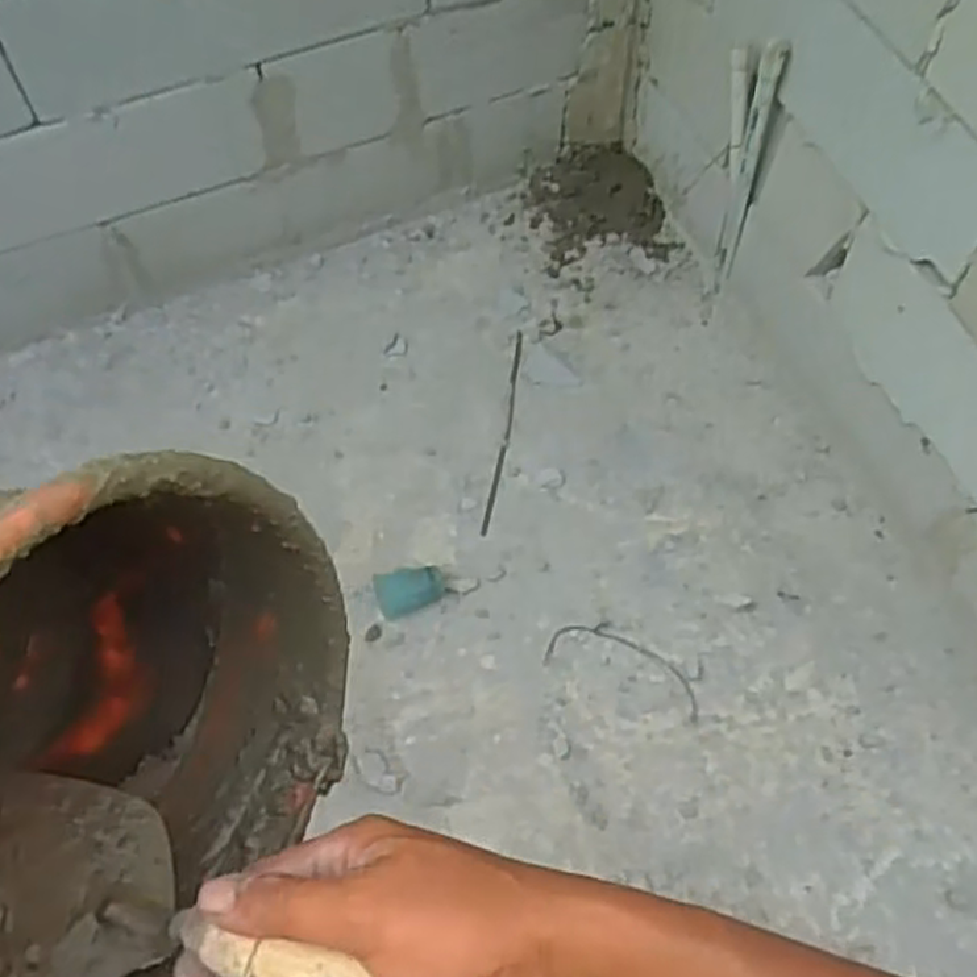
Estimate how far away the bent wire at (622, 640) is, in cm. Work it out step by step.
Edges: (549, 640), (696, 699)
Physical size ≈ 23.9 cm
Size in pixels = √((696 - 549)² + (699 - 640)²) = 158 px
Focal length ≈ 1020 px
Distance = focal length × physical size / size in pixels = 1020 × 23.9 / 158 = 154.3 cm
